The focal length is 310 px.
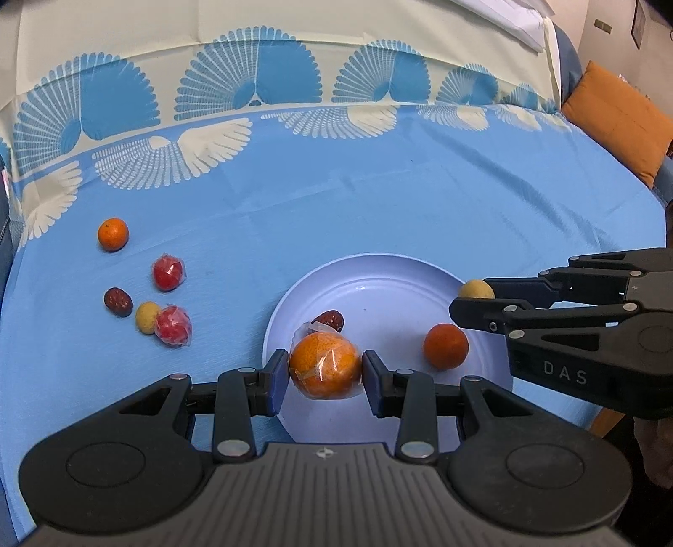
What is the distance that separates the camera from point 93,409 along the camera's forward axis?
18.9cm

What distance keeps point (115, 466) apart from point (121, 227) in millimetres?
324

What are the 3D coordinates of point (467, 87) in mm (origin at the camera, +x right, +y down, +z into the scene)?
(386, -535, 679)

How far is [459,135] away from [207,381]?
60.8cm

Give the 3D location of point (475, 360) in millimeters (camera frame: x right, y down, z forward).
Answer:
(127, 68, 244)

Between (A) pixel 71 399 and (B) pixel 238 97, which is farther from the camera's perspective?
(B) pixel 238 97

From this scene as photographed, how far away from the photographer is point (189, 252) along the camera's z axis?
1.005 ft

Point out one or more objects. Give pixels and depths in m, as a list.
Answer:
- pale lavender round plate [390,269]: 0.289 m
- blue patterned tablecloth [378,210]: 0.371 m

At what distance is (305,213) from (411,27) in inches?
21.67

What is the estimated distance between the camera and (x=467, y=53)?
0.603 m

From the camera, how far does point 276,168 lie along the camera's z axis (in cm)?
40.9

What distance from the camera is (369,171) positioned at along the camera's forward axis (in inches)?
16.63

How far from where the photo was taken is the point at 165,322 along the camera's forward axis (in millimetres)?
225

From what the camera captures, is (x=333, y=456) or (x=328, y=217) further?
(x=328, y=217)

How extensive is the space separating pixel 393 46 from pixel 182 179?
520 mm

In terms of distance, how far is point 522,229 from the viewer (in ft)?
1.237

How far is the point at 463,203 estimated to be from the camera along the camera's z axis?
0.399 m

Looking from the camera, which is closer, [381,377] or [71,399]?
[381,377]
